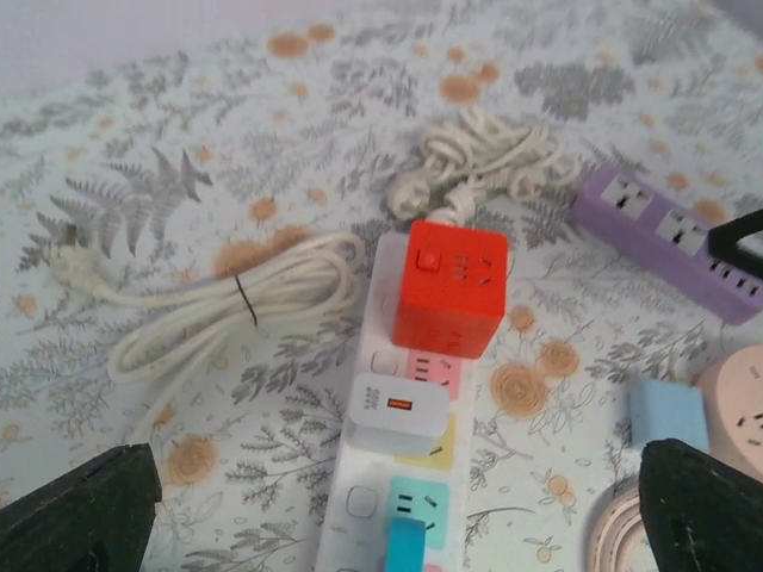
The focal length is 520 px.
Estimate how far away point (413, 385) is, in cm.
27.1
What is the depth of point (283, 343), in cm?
36.2
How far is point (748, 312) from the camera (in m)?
0.38
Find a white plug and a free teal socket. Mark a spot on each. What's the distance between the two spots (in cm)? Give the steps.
White plug: pixel (398, 408), depth ≈ 26.4 cm
Free teal socket: pixel (419, 497), depth ≈ 29.1 cm
Gap in the image plane ≈ 5.8 cm
Depth gap = 29.1 − 26.4 = 2.7 cm
Distance = √(gap in the image plane² + depth gap²) = √(5.8² + 2.7²) = 6.4 cm
